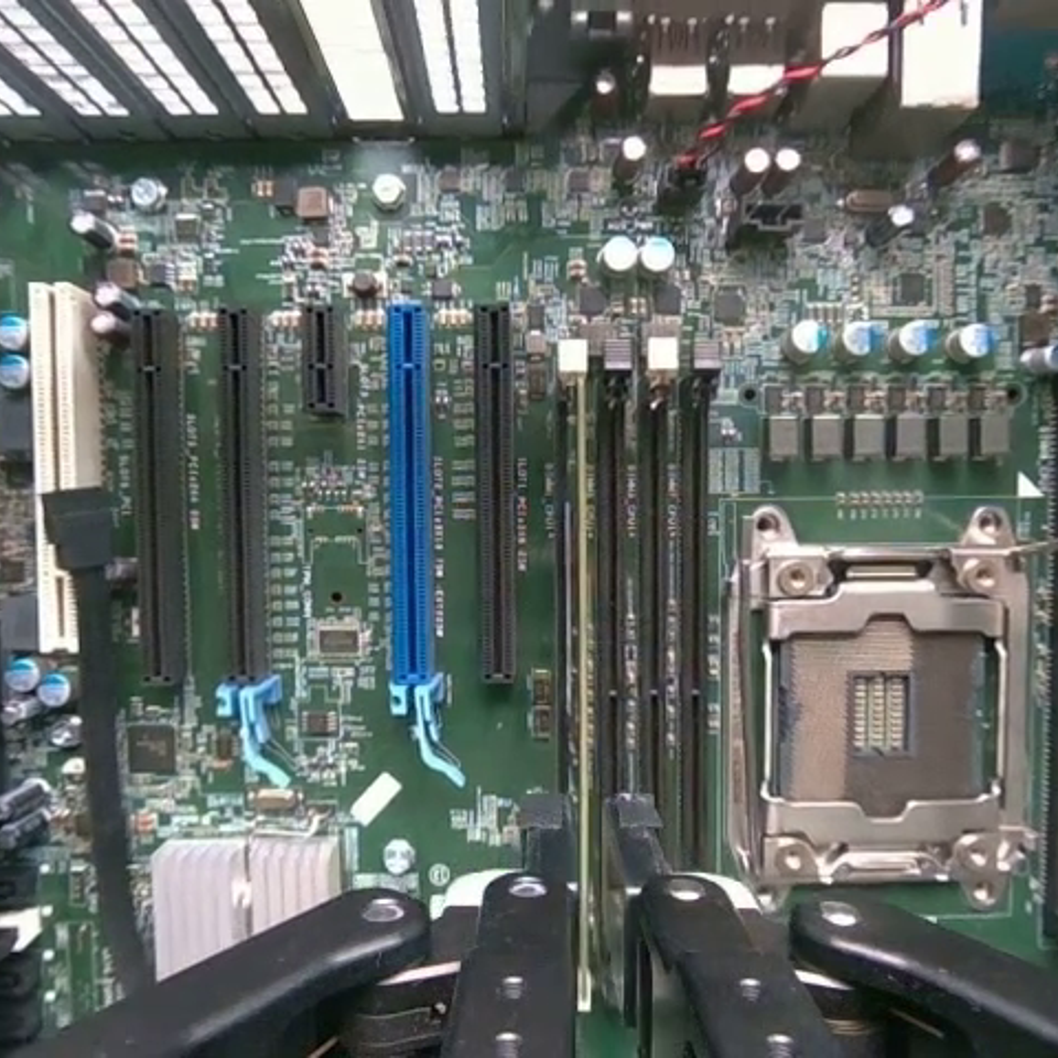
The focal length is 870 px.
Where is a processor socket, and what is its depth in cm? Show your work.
Position in the image: (876, 673)
Endpoints: (880, 547), (880, 880)
Size in pixels = 880 - 547 = 333 px
Actual size ~ 8.3 cm
Distance = focal length * actual size / size in pixels = 870 * 8.3 / 333 = 21.7 cm
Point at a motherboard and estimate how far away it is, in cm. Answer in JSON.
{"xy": [538, 463], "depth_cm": 21.5}
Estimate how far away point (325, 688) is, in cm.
21.7
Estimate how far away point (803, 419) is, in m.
0.214
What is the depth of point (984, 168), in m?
0.213
